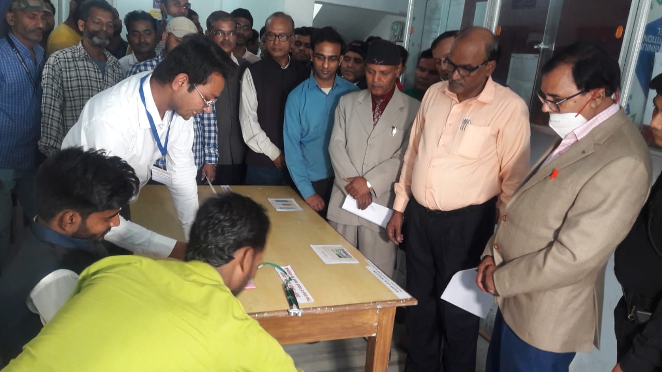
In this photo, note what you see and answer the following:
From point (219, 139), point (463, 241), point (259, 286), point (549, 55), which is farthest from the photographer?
point (219, 139)

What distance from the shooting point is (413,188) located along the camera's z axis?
217 centimetres

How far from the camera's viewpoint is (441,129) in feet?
6.80

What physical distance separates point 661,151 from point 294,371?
1.73 metres

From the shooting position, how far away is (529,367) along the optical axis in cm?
162

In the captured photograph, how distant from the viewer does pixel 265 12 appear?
6715mm

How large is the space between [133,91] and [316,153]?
1.20 metres

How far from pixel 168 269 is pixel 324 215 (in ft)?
6.57

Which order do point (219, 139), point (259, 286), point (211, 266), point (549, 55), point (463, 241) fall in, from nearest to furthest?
point (211, 266)
point (259, 286)
point (463, 241)
point (549, 55)
point (219, 139)

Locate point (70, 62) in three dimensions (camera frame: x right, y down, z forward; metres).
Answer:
(-1.51, -0.72, 2.77)

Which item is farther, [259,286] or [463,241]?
[463,241]

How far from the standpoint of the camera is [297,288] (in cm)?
164

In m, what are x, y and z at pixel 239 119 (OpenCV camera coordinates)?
(-0.59, -0.43, 3.08)

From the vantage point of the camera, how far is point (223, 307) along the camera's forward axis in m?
0.92

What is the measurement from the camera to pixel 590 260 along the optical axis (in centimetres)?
143

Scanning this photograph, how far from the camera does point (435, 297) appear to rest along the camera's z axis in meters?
2.27

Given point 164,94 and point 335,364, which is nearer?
point 164,94

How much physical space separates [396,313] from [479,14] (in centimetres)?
195

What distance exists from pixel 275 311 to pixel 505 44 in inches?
83.5

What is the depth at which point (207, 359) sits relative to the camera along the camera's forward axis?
0.87 m

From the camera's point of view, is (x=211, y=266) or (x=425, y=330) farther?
(x=425, y=330)

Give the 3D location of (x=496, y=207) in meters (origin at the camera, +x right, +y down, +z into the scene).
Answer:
(0.72, 0.09, 2.09)

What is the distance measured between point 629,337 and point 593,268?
9.0 inches
